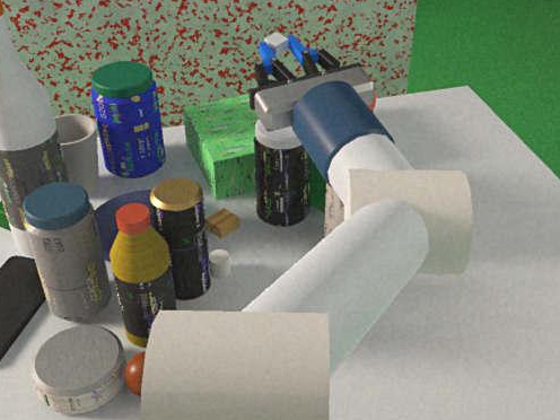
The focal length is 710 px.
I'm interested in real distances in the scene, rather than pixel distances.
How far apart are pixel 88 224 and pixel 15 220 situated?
0.520 ft

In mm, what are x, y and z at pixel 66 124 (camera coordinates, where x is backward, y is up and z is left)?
(-913, 110, 275)

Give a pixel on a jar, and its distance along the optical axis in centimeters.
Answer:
[128,119], 89.3 centimeters

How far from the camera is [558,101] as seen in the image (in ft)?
7.67

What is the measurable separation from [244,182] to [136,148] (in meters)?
0.15

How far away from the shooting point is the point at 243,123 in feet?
3.11

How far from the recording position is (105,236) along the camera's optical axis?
85.1cm

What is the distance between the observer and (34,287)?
2.574 feet

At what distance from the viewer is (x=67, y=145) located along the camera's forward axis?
2.807ft

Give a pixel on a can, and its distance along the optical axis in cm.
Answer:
(183, 234), 71.4 cm

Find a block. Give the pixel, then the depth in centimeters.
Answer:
(222, 222), 85.7 centimeters

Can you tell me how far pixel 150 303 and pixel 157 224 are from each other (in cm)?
8.1

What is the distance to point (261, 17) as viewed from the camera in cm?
125.4

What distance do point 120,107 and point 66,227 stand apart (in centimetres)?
25.0

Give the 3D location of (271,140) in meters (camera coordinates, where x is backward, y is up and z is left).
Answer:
(-0.794, 0.078, 0.010)

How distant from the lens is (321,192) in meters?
0.88

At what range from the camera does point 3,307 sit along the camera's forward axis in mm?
761
